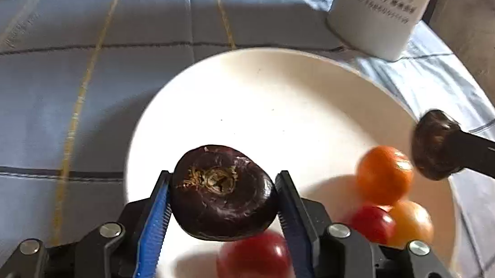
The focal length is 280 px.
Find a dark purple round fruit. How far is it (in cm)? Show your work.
Position in the image: (223, 196)
Opposite edges: (169, 193), (276, 193)
Size in pixels = 276 - 169 = 107 px
Physical size ≈ 4.3 cm
Distance = focal length · physical size / size in pixels = 280 · 4.3 / 107 = 11.3 cm
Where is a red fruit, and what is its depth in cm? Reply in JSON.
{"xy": [254, 264], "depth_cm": 11.6}
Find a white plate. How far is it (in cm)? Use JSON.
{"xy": [273, 93], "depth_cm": 25.5}
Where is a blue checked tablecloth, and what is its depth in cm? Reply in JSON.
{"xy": [25, 93], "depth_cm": 22.6}
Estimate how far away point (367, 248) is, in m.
0.066
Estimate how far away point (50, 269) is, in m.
0.061
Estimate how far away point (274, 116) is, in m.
0.240
